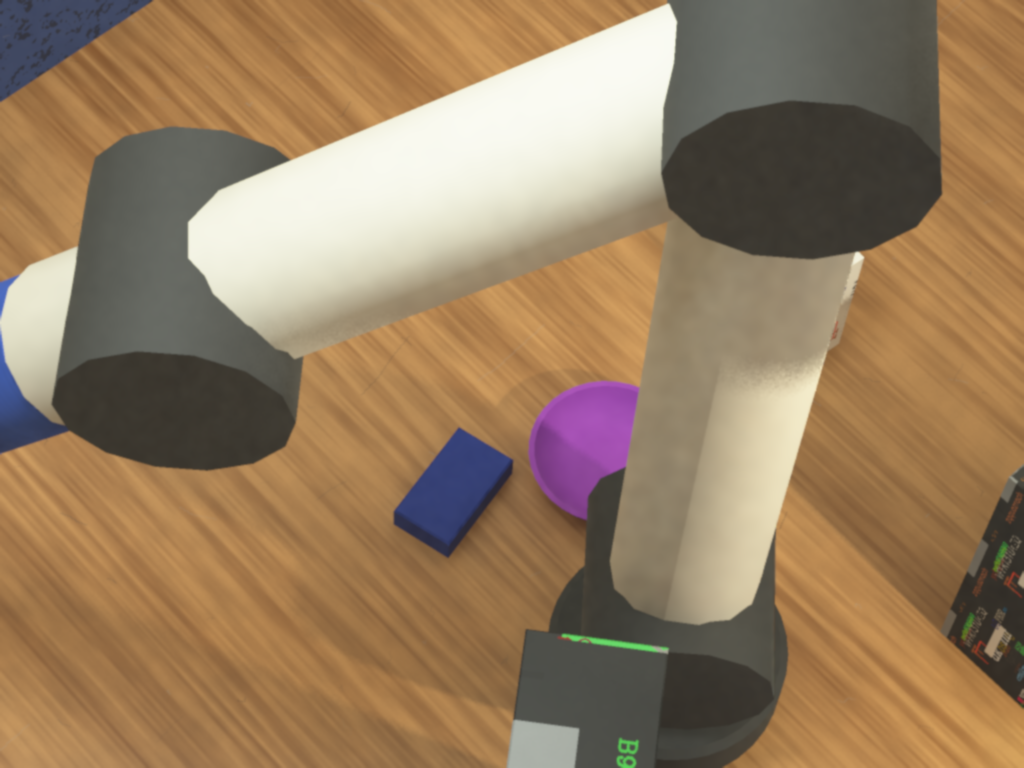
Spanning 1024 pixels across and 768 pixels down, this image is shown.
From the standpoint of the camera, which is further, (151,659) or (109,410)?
(151,659)

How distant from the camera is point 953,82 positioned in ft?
4.932

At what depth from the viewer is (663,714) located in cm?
123.4

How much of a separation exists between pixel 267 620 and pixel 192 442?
1.127 ft

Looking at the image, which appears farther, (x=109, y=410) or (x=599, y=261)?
(x=599, y=261)

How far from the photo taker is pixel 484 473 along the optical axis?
4.413 ft

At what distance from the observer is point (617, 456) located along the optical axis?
1368 mm

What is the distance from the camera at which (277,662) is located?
1307mm

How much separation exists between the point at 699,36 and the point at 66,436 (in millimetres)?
623

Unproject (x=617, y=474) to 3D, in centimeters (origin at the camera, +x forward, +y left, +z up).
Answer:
(123.1, -5.0, -4.3)

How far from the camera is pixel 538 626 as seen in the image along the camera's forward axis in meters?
1.322

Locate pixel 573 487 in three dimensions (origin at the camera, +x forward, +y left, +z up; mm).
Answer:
(1358, -32, -54)

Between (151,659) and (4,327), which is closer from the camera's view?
(4,327)

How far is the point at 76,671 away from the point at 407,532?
0.183 m

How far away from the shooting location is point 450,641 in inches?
51.82

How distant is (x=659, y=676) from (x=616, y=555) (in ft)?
0.366

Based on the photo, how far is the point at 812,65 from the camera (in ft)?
2.653
